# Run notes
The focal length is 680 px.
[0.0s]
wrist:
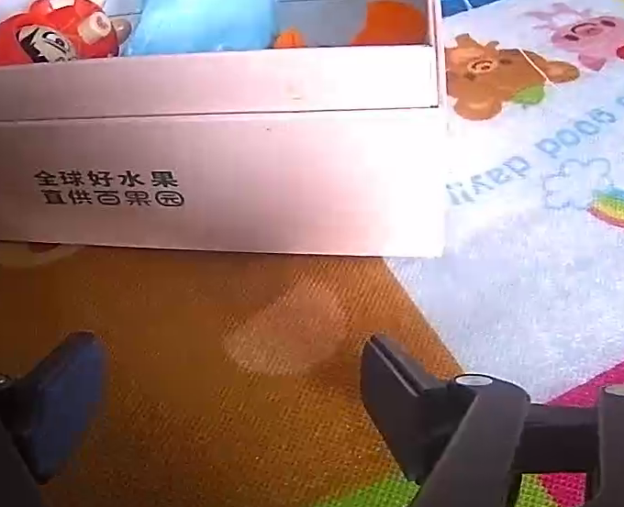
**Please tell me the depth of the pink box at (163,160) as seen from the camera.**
189 millimetres

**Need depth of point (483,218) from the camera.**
209 millimetres

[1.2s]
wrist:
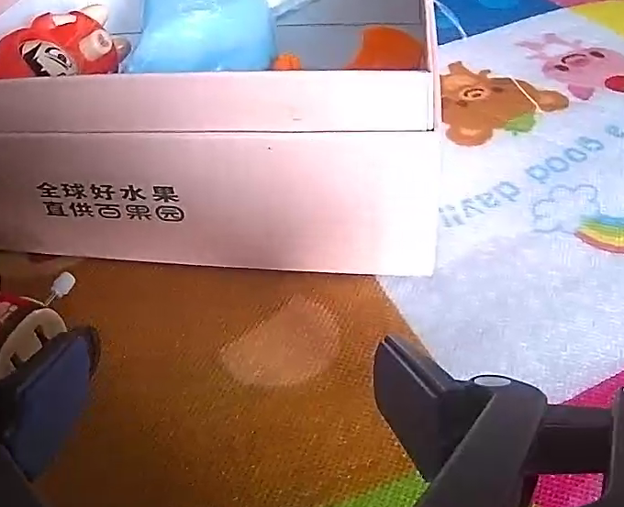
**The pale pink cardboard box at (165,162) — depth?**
192 millimetres

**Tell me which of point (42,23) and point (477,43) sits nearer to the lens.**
point (42,23)

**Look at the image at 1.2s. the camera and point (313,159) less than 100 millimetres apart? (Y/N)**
N

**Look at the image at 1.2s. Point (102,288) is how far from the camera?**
211 millimetres

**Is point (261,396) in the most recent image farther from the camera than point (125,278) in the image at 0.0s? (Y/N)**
N

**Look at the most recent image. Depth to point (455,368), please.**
181 millimetres

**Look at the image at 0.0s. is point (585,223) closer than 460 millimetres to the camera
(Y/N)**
Y

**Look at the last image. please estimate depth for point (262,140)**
183 millimetres

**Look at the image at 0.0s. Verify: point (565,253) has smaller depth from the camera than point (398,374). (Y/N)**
N

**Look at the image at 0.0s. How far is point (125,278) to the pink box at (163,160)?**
42 millimetres

